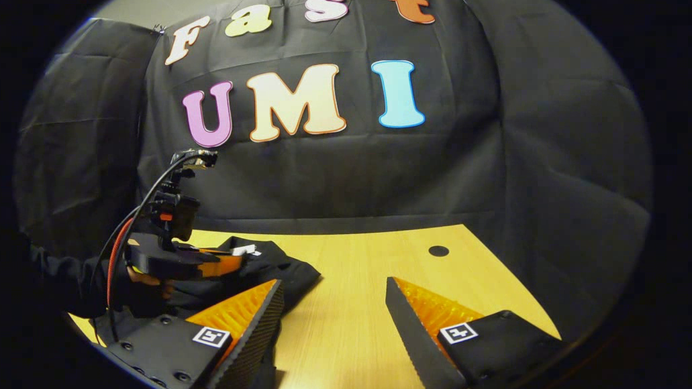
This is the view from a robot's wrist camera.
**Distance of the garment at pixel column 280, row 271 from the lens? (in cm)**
approximately 43.4cm

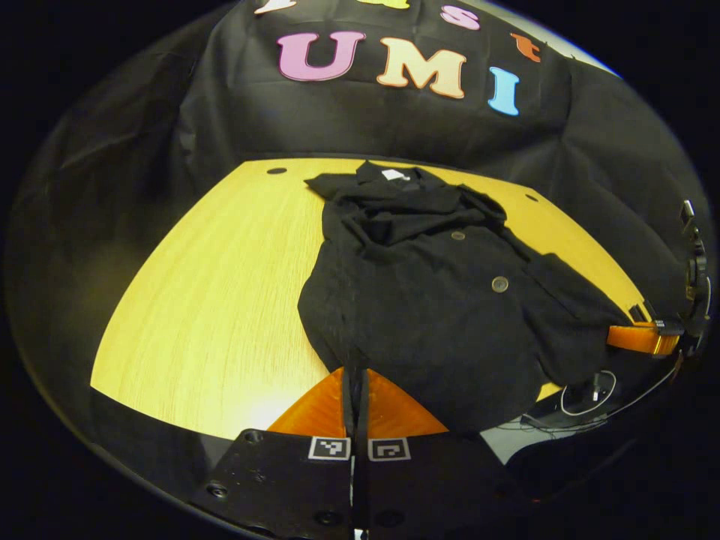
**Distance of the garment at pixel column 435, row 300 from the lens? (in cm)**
approximately 23.6cm

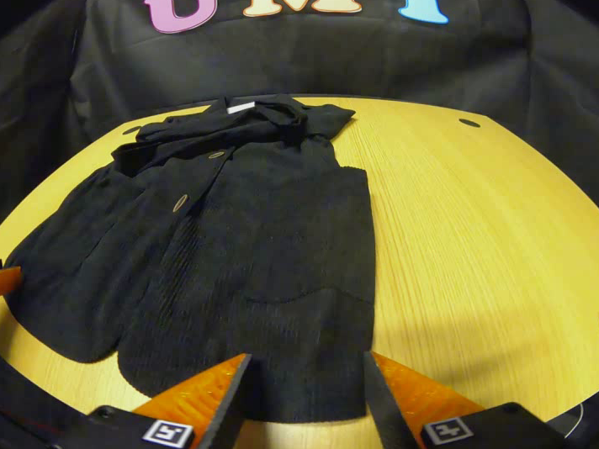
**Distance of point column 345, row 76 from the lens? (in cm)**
approximately 79.9cm

